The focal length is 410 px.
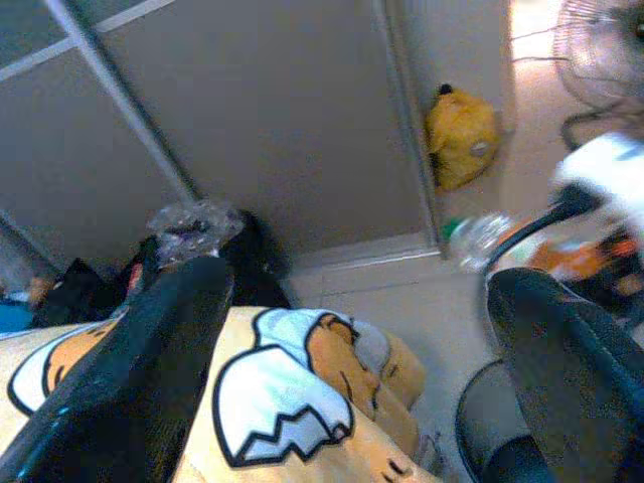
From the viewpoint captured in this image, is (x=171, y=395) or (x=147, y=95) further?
(x=147, y=95)

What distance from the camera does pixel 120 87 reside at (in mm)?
906

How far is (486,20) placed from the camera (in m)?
1.088

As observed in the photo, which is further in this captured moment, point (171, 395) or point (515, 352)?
point (515, 352)

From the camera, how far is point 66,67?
89.0 centimetres

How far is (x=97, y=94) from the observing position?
3.021 ft

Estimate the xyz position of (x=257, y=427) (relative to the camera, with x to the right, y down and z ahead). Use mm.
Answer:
(-47, 126, 277)

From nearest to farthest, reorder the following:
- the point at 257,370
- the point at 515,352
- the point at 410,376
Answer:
the point at 515,352
the point at 257,370
the point at 410,376

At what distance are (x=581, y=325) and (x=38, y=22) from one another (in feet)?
3.604

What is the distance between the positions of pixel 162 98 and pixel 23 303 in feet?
2.229

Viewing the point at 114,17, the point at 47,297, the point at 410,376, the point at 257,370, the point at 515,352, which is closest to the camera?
the point at 515,352

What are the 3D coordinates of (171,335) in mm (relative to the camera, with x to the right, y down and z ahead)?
(-26, 16, 70)

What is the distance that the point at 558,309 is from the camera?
75 mm

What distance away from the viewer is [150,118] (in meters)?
0.956

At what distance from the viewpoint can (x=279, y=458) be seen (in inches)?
10.55

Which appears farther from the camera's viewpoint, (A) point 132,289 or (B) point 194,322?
(A) point 132,289

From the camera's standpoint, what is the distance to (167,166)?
3.356 feet

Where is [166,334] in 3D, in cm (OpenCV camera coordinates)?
(-2.7, 1.6, 6.9)

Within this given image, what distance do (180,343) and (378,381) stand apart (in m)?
0.411

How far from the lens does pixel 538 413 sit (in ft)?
0.270

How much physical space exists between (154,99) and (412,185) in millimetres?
640

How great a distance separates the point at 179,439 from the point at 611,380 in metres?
0.073
